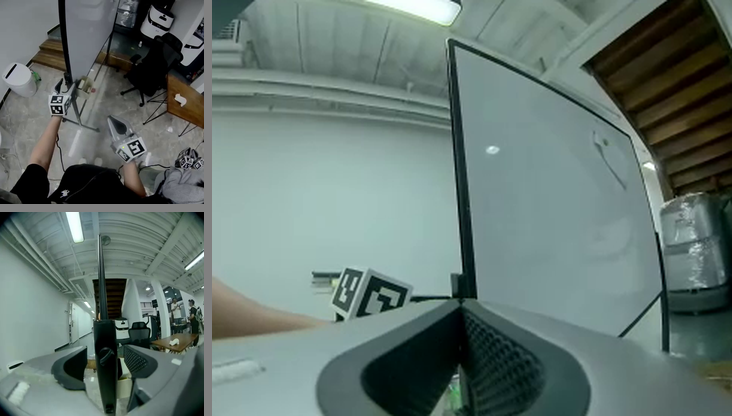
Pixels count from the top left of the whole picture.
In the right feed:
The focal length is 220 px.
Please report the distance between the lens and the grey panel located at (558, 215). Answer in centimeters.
Its depth is about 54.9 centimeters.
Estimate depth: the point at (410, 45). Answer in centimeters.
Maybe 156.7 centimeters.
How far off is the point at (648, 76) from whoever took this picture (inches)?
Estimated at 63.2 inches.
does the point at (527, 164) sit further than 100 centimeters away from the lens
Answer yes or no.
No.
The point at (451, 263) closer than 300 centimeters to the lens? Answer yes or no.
Yes.
